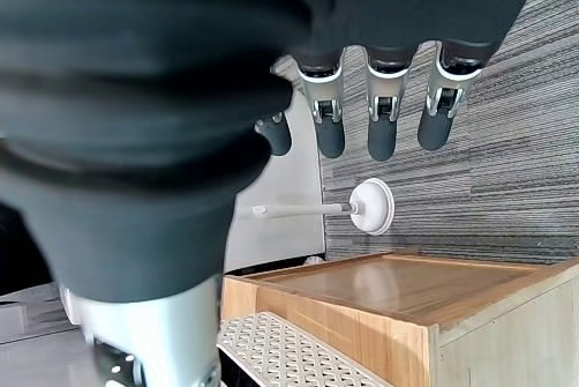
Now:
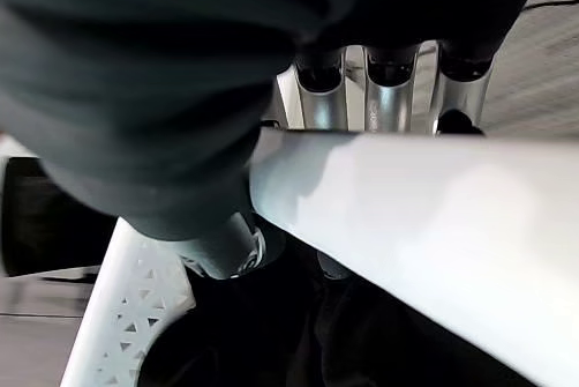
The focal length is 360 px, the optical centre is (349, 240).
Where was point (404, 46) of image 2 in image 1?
on the gripper
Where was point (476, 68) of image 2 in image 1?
on the gripper
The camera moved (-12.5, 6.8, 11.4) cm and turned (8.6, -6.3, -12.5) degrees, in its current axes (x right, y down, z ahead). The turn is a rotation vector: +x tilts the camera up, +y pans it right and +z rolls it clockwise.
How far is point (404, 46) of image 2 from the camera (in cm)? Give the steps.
Match in image 1: it moves with the camera, so can't triangulate
Depth ~ 9.6 cm
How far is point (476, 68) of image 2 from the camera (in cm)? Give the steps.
Match in image 1: it moves with the camera, so can't triangulate
Depth ~ 10.7 cm
